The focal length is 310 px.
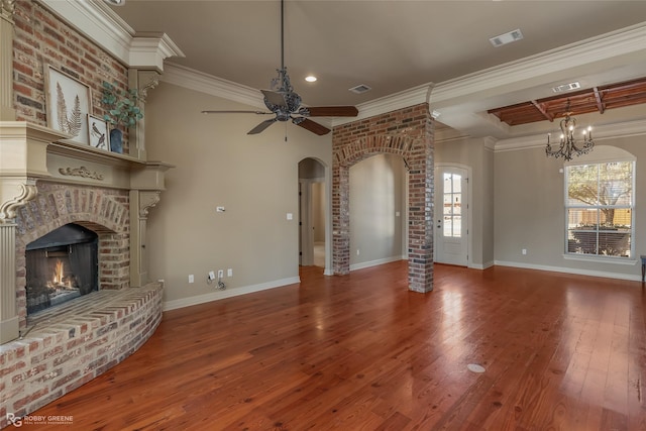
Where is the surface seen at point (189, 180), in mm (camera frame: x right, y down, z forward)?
(-1783, -471, 4090)

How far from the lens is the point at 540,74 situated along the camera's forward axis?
3734 millimetres

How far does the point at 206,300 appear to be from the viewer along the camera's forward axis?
4.24 metres

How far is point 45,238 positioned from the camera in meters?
2.57

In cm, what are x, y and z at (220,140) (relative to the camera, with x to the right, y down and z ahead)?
(-147, -107, 440)

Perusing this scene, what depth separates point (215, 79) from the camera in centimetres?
423

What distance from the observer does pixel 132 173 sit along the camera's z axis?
3283 mm

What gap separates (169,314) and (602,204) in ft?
25.6

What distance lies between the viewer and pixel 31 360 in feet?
6.39

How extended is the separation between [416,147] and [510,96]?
54.1 inches

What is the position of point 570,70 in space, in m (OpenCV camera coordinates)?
(2.86, -1.68, 3.54)

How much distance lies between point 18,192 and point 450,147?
732 centimetres

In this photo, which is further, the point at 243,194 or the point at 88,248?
the point at 243,194

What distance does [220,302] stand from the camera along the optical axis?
4.25m

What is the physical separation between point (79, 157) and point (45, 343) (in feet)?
4.80

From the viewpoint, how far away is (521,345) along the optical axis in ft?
9.63

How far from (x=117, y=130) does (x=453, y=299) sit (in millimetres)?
4652

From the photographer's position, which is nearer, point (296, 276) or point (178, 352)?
point (178, 352)

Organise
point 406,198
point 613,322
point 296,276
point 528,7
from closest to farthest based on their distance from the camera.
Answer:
point 528,7 → point 613,322 → point 296,276 → point 406,198

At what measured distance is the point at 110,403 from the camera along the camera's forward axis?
206 cm

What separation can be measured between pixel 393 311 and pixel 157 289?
2.79 m

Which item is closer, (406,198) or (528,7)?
(528,7)

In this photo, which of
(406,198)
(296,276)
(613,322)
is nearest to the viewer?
(613,322)
